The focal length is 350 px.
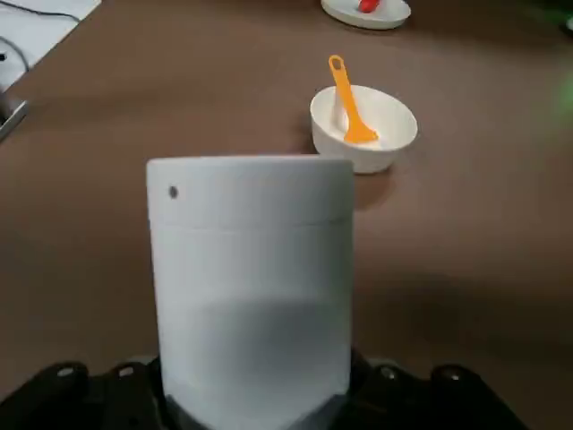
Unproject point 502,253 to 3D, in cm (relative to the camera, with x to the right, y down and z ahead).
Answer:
(21.2, 3.3, 34.1)

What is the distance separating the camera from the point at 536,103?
548mm

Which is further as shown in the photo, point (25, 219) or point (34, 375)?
point (25, 219)

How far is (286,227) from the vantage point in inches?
3.15

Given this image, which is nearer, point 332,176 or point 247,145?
point 332,176

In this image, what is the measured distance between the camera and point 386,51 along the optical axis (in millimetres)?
600

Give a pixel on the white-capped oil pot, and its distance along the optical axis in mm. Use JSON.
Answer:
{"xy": [251, 269], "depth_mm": 81}

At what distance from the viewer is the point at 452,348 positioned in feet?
0.891

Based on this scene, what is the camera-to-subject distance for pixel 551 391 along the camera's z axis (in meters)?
0.260

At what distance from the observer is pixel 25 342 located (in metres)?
0.236

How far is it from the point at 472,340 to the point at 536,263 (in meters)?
0.125

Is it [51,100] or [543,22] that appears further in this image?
[543,22]

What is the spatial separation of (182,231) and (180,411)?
0.172ft

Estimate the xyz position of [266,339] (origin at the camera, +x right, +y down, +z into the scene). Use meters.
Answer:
(-0.005, 0.030, 0.086)

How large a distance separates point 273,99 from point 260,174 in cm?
41.2

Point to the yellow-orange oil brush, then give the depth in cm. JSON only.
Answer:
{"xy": [356, 122], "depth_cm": 39.6}

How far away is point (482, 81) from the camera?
22.53 inches

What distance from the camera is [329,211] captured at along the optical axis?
0.085 meters

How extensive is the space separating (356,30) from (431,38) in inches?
5.97
